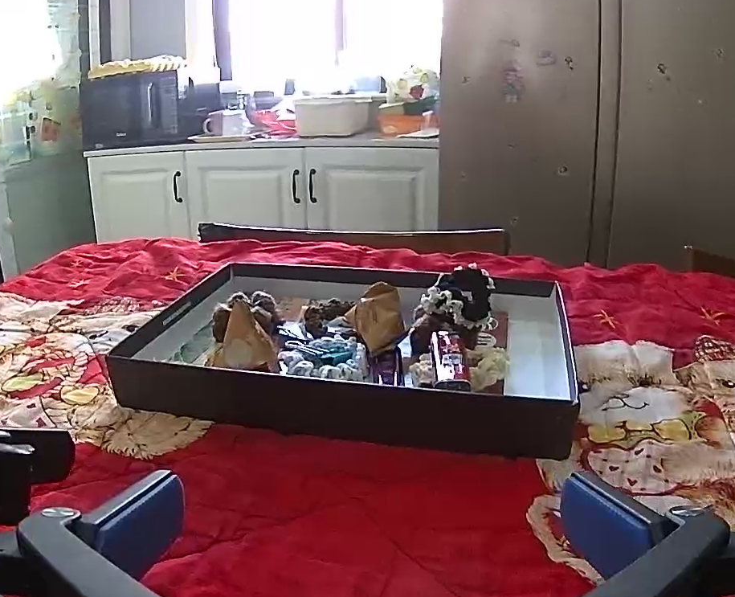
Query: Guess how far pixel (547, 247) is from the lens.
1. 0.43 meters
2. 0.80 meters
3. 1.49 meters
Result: 3.
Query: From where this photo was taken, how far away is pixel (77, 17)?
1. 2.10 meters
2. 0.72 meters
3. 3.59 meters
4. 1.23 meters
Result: 1.
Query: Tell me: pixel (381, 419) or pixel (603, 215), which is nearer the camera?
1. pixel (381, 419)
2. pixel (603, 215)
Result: 1.
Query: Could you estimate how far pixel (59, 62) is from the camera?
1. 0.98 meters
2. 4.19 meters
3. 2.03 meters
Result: 3.
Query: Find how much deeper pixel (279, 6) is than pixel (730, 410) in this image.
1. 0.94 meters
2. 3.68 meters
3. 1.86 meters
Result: 3.
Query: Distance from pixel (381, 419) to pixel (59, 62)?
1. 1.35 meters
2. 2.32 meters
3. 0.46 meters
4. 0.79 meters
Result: 2.
